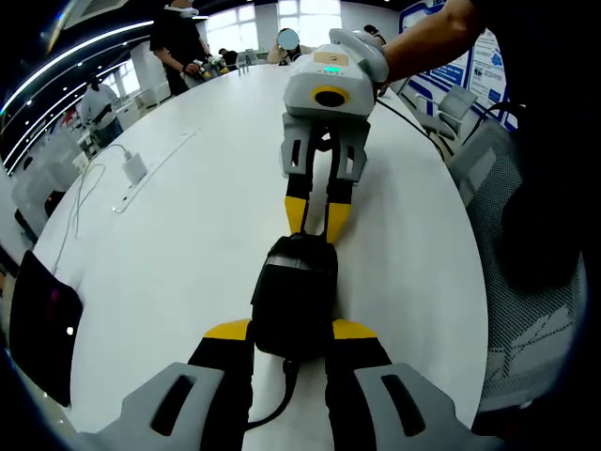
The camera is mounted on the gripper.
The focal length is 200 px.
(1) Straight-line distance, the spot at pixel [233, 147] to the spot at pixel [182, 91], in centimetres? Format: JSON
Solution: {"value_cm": 119.3}
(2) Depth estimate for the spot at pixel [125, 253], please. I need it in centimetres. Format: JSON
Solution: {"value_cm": 21.4}
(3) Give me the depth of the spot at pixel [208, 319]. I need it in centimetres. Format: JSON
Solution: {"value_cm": 17.0}
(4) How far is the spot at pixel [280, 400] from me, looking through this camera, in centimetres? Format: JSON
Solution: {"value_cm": 12.0}
